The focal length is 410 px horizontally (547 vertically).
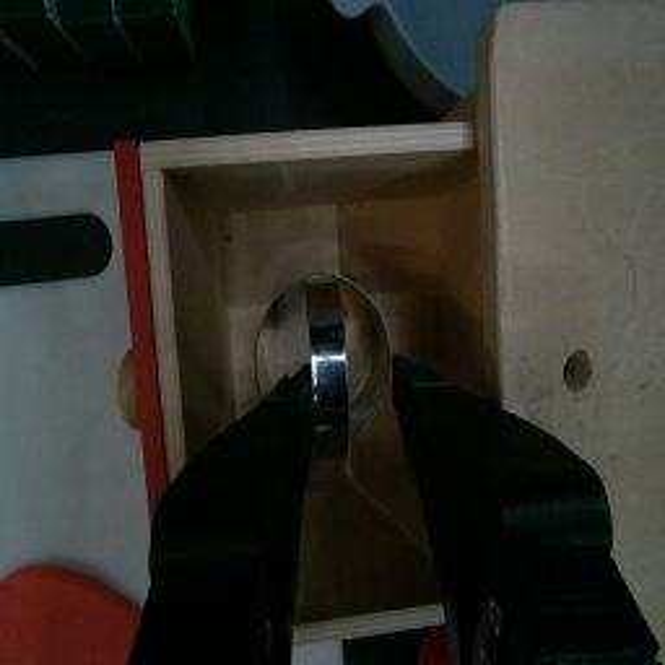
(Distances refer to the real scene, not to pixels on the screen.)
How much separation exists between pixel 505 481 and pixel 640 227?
0.084 m

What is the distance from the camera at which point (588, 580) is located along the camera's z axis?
69 millimetres

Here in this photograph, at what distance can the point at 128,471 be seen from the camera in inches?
7.85

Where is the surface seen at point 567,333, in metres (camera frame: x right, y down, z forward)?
(0.067, 0.000, 0.116)

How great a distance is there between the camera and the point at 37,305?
7.57 inches

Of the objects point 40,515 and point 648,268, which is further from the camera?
point 40,515

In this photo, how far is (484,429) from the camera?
0.297 feet

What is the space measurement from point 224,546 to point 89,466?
0.536ft

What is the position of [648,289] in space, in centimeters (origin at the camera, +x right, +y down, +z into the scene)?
(9.3, -0.9, 11.9)

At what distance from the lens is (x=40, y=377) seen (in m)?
0.194

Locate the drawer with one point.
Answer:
(235,289)

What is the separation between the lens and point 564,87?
4.45 inches

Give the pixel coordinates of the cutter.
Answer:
[326, 336]

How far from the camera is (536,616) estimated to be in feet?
0.215

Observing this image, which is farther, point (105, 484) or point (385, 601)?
point (105, 484)

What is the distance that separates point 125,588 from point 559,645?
20.4 centimetres

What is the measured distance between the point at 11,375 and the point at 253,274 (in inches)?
4.85

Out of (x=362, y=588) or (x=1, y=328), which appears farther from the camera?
(x=1, y=328)

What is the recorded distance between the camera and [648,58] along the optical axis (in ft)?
0.380
